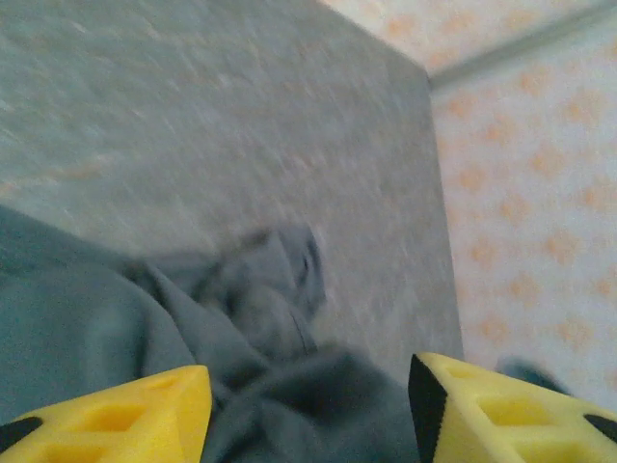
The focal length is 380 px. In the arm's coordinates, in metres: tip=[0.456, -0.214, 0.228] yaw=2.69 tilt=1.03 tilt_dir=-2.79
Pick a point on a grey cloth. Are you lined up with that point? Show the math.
Grey cloth: at (94, 318)
Going straight down, the gripper lands at: (95, 344)
Gap right in the picture ≈ -0.003 m
Gap up in the picture ≈ 0.013 m
Picture right, in the arm's axes = (cos(yaw), sin(yaw)) = (cos(2.69), sin(2.69)) = (-0.900, 0.436)
Picture up, in the arm's axes = (-sin(yaw), cos(yaw)) = (-0.436, -0.900)
Move = gap right · picture right + gap up · picture up = -0.003 · (-0.900, 0.436) + 0.013 · (-0.436, -0.900) = (-0.003, -0.013) m
Target = tip + move = (0.456, -0.214) + (-0.003, -0.013) = (0.453, -0.227) m
Distance to move = √((-0.003)² + (-0.013)²) = 0.013 m
Lined up (within 0.02 m)? 0.013 < 0.02, so yes
